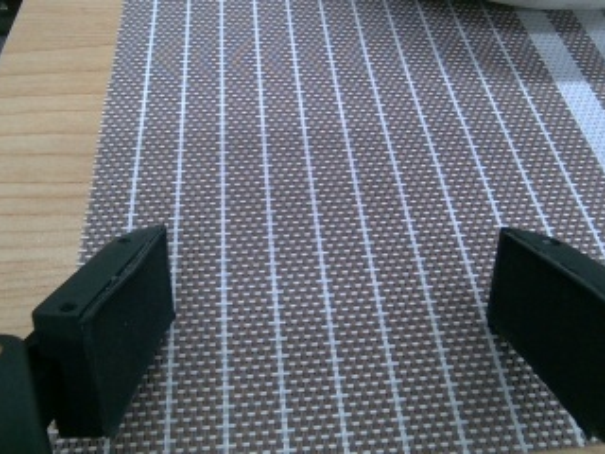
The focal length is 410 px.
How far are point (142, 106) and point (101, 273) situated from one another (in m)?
0.080

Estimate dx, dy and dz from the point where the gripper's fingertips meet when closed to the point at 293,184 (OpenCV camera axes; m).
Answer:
(-0.010, -0.020, 0.005)

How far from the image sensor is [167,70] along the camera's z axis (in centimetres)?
14.0

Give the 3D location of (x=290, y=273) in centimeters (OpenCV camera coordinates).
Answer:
(-0.3, 1.2, 10.6)

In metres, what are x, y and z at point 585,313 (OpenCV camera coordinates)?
(0.045, 0.014, 0.066)

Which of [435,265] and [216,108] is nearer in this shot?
[435,265]

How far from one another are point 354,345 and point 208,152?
0.230 ft

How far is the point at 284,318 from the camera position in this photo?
0.330ft

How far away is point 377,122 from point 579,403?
0.091 m

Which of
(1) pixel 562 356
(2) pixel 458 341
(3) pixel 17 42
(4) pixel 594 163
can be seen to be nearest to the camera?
(1) pixel 562 356

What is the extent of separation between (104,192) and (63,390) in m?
0.068

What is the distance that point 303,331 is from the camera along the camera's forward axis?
0.099 metres

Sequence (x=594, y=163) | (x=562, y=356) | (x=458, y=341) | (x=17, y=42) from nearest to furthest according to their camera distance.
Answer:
1. (x=562, y=356)
2. (x=458, y=341)
3. (x=594, y=163)
4. (x=17, y=42)

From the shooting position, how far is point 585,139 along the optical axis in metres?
0.130

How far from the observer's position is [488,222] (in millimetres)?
114

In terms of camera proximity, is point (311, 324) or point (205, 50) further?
point (205, 50)

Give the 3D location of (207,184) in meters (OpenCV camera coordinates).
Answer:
(-0.028, -0.012, 0.118)

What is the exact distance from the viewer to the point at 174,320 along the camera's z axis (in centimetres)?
10.0

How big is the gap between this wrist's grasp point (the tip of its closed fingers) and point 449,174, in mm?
43

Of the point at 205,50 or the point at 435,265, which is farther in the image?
the point at 205,50

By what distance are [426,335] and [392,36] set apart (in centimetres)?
10.9

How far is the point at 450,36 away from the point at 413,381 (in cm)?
12.4

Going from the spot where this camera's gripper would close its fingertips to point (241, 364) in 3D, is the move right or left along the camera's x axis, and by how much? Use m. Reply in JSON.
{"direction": "left", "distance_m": 0.022}

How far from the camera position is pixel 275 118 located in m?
0.131

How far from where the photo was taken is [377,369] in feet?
0.312

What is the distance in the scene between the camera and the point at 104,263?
0.240 ft

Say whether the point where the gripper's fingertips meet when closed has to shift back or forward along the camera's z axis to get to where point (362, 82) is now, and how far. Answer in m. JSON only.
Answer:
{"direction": "forward", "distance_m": 0.026}
